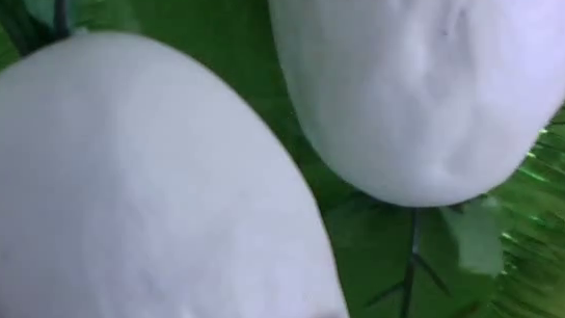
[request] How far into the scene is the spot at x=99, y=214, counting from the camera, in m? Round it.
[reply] 0.10 metres
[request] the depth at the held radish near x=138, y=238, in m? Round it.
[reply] 0.10 metres
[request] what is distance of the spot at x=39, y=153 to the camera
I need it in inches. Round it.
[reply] 4 inches
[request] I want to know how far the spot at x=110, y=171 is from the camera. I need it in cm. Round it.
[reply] 10 centimetres
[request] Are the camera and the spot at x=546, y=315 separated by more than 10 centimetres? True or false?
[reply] true
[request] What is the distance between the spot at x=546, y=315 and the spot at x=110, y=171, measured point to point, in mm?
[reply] 167 millimetres
